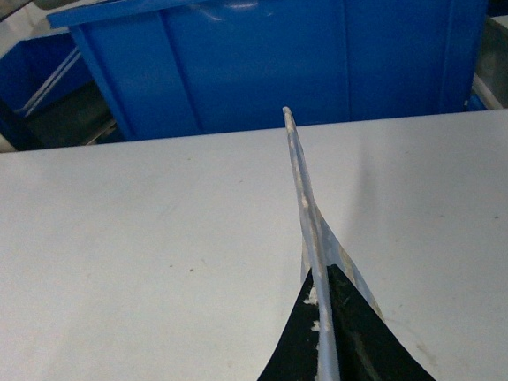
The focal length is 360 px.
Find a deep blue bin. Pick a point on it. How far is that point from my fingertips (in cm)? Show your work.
Where the fingertips would meet: pixel (322, 279), depth ≈ 10.0 cm
Deep blue bin: pixel (185, 59), depth ≈ 39.4 cm
Ahead = object depth - fingertip depth = 39.4 - 10.0 = 29.4 cm
Right of the fingertips ≈ -12.6 cm
Down from the fingertips ≈ -17.8 cm
Distance = √(ahead² + right² + down²) = √(29.4² + (-12.6)² + (-17.8)²) = 36.6 cm
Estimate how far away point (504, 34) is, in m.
0.467
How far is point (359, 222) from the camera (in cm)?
26.3
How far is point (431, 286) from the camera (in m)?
0.219
